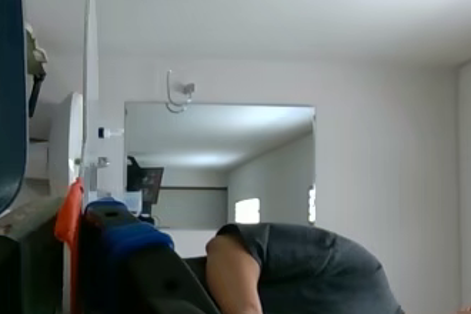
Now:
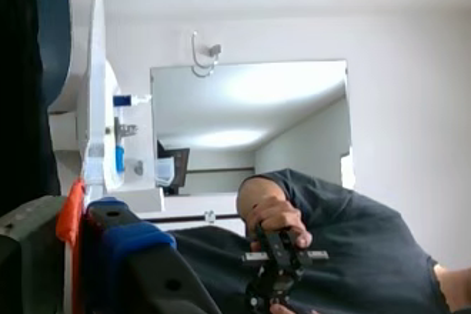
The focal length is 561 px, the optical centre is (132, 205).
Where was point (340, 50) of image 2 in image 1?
[310, 96]
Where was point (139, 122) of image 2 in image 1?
[110, 154]
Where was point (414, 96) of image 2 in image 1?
[378, 145]
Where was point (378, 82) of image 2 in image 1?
[345, 129]
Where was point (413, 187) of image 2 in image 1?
[372, 233]
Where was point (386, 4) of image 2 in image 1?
[356, 55]
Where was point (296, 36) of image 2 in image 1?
[269, 79]
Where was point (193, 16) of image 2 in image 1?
[170, 53]
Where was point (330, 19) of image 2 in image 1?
[302, 65]
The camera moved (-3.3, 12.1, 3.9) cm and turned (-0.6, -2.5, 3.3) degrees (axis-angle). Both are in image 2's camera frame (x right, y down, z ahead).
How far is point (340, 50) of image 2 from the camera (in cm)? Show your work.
Same point in image 1: (310, 96)
Lens distortion: small
With the camera's turn undone = (310, 96) rotated by (0.6, 2.5, -3.3) degrees = (331, 77)
Shift in y = 77 - 50 = 27 px
Pixels from centre = 77 - 205 = -128 px
Depth = (focal length * move down - pixels from centre * move ahead) / shift = (561 * 12.1 - (-128) * 3.9) / 27 = (6788.1 - (-499.2)) / 27 = 7287.3 / 27 = 269.9 cm
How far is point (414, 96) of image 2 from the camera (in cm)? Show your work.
Same point in image 1: (378, 145)
Lens distortion: small
With the camera's turn undone = (378, 145) rotated by (0.6, 2.5, -3.3) degrees = (404, 123)
Shift in y = 123 - 96 = 27 px
Pixels from centre = 123 - 205 = -82 px
Depth = (focal length * move down - pixels from centre * move ahead) / shift = (561 * 12.1 - (-82) * 3.9) / 27 = (6788.1 - (-319.8)) / 27 = 7107.9 / 27 = 263.3 cm
